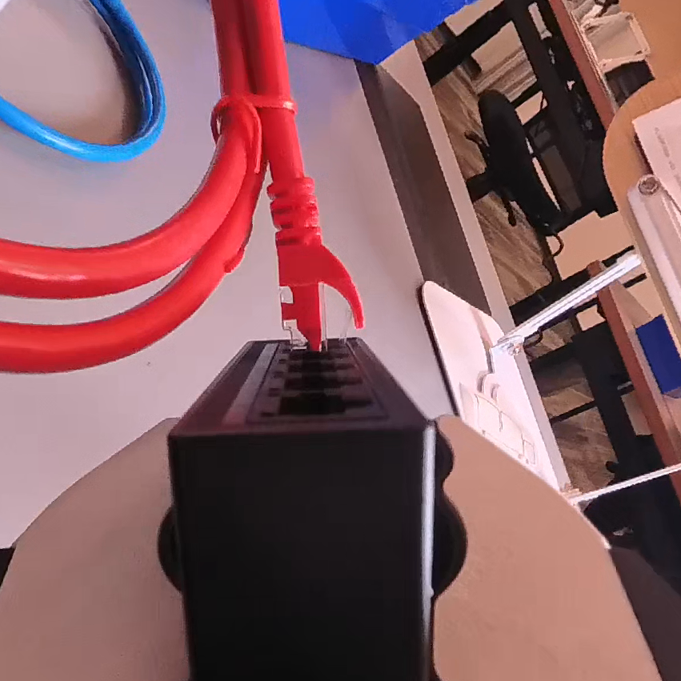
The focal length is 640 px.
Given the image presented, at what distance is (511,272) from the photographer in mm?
4025

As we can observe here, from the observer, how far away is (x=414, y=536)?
0.060 metres

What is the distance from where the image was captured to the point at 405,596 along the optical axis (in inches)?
2.36

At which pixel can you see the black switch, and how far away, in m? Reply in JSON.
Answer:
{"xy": [302, 613], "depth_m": 0.059}

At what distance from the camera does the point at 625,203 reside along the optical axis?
1.504ft

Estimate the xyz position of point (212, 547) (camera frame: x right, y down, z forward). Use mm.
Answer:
(-12, 21, 59)

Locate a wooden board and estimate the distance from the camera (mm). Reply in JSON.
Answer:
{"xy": [650, 96], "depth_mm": 468}

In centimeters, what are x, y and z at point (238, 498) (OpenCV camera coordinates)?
(-1.0, 1.6, 5.8)

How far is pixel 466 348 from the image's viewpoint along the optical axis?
1.718ft

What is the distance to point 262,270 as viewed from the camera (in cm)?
33.9

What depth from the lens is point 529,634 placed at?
0.242 ft

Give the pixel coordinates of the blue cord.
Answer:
(128,114)

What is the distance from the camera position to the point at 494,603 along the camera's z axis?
0.078 m
